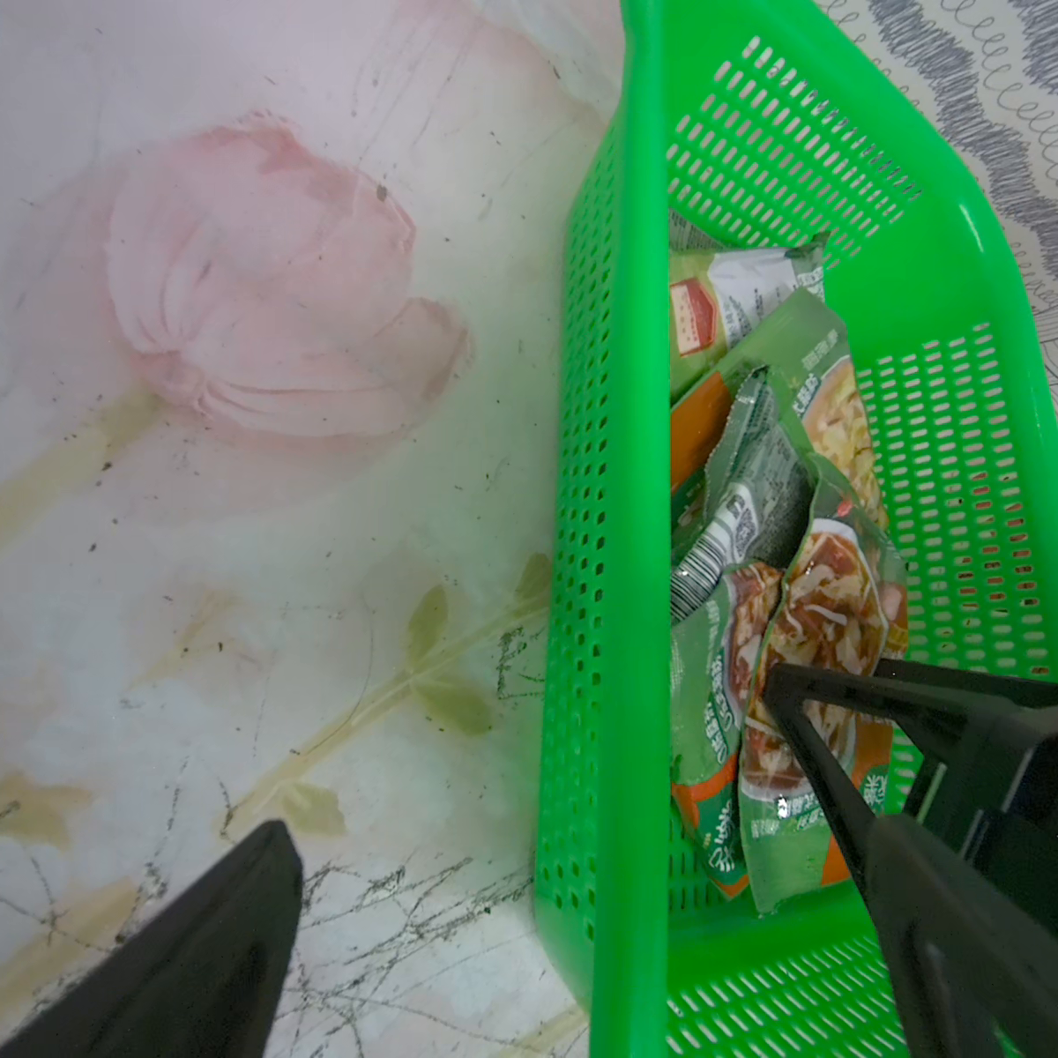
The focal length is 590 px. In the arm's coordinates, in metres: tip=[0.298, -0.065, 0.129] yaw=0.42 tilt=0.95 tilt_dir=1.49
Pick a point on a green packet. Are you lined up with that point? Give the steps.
Green packet: pixel (716, 637)
Going straight down, the gripper lands at: (387, 795)
Gap right in the image ~ 0.078 m
Gap up in the image ~ 0.043 m
Image right, in the arm's axes = (cos(yaw), sin(yaw)) = (cos(0.42), sin(0.42)) = (0.913, 0.408)
Image up, in the arm's axes = (-sin(yaw), cos(yaw)) = (-0.408, 0.913)
Move = gap right * image right + gap up * image up = 0.078 * (0.913, 0.408) + 0.043 * (-0.408, 0.913) = (0.054, 0.071) m
Target = tip + move = (0.298, -0.065) + (0.054, 0.071) = (0.352, 0.006) m
Length of the move = sqrt(0.054**2 + 0.071**2) = 0.089 m
Lined up (within 0.02 m)? 0.089 >= 0.02, so no
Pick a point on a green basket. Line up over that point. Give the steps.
Green basket: pixel (763, 134)
Going straight down, the gripper lands at: (387, 795)
Gap right in the image ~ 0.121 m
Gap up in the image ~ 0.256 m
Image right, in the arm's axes = (cos(yaw), sin(yaw)) = (cos(0.42), sin(0.42)) = (0.913, 0.408)
Image up, in the arm's axes = (-sin(yaw), cos(yaw)) = (-0.408, 0.913)
Move = gap right * image right + gap up * image up = 0.121 * (0.913, 0.408) + 0.256 * (-0.408, 0.913) = (0.006, 0.283) m
Target = tip + move = (0.298, -0.065) + (0.006, 0.283) = (0.304, 0.218) m
Length of the move = sqrt(0.006**2 + 0.283**2) = 0.283 m
Already lined up (within 0.02 m)? 0.283 >= 0.02, so no
